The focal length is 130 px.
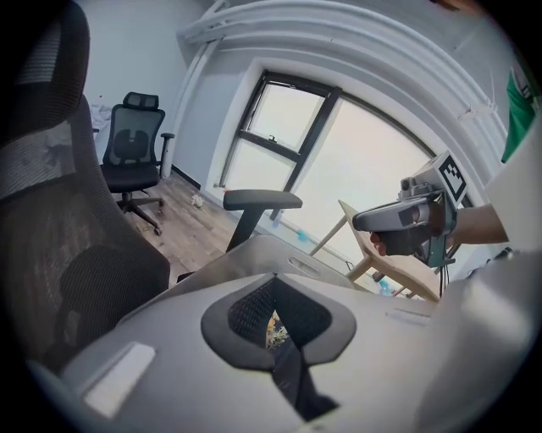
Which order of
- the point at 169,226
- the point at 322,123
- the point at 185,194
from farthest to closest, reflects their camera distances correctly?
the point at 185,194 > the point at 322,123 > the point at 169,226

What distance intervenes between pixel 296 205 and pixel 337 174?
1.158 metres

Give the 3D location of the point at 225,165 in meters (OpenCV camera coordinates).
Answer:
(-0.644, -0.646, 1.622)

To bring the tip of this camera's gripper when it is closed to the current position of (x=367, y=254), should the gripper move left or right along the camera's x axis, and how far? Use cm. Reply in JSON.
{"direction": "right", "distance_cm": 37.2}

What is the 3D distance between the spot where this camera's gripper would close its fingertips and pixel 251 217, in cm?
27.5

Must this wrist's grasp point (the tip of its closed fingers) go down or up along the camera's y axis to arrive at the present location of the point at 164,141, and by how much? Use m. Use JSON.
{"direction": "up", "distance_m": 0.561}

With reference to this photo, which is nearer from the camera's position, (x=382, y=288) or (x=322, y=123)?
(x=322, y=123)

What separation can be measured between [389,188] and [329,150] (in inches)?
31.48

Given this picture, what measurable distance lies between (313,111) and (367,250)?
1430mm

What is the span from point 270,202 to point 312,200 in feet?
4.019

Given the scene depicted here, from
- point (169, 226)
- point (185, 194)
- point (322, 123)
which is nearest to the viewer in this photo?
point (169, 226)

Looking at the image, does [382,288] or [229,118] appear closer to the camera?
[229,118]

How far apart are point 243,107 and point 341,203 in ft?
4.980

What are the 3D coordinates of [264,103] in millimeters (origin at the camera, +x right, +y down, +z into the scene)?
(-104, -1349, 1292)

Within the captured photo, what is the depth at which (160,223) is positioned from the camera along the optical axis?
0.898m

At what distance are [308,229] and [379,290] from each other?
5.071 ft

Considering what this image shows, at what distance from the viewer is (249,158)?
1556 millimetres

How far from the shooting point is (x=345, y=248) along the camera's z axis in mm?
1551

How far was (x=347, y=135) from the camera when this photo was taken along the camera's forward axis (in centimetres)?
111.4

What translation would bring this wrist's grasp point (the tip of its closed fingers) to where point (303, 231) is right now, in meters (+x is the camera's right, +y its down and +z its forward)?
(0.388, 0.189, 1.510)

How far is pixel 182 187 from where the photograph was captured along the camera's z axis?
1482mm

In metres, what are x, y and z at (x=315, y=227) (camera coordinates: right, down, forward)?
(0.531, 0.181, 1.548)

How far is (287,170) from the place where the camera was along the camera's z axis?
1.422m

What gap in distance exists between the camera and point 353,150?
1.139 m

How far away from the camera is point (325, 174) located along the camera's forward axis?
4.349ft

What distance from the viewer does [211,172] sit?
147.8 cm
